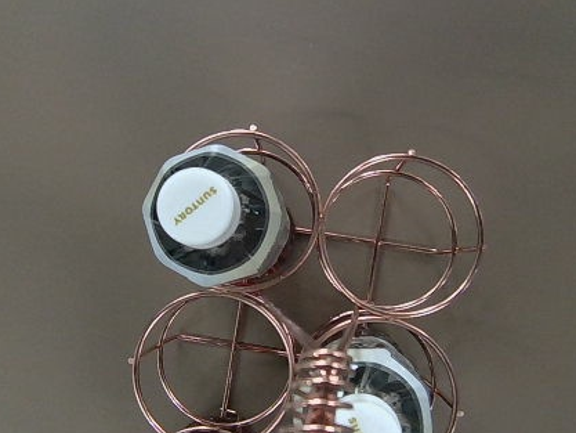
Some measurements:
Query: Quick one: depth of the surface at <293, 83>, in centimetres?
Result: 46.7 cm
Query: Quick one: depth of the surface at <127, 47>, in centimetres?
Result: 47.3 cm
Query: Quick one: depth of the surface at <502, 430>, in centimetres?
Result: 44.1 cm
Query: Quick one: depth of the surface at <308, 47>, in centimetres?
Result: 46.9 cm
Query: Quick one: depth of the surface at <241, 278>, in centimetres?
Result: 28.4 cm
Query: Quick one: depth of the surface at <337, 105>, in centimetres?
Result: 46.5 cm
